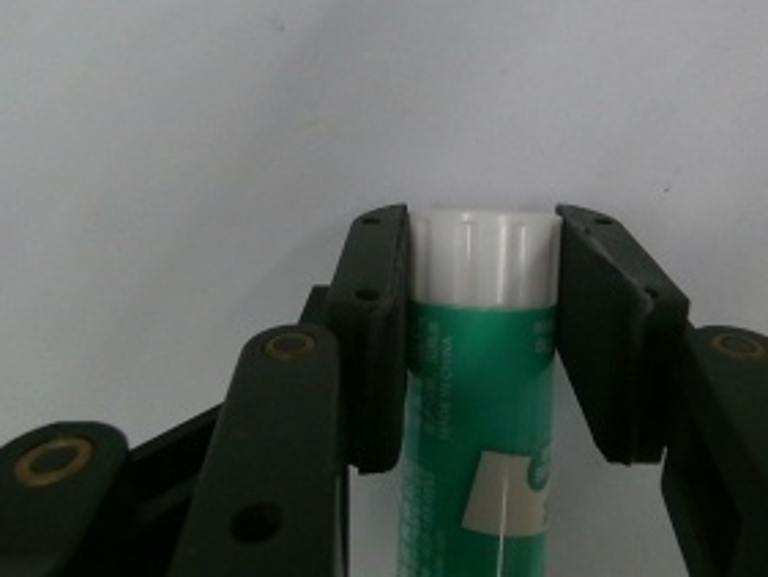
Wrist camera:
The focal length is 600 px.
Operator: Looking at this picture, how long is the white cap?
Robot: 0.021 metres
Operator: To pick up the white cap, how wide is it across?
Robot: 0.013 metres
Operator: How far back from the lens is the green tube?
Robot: 0.082 metres
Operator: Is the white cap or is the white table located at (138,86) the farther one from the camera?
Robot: The white table
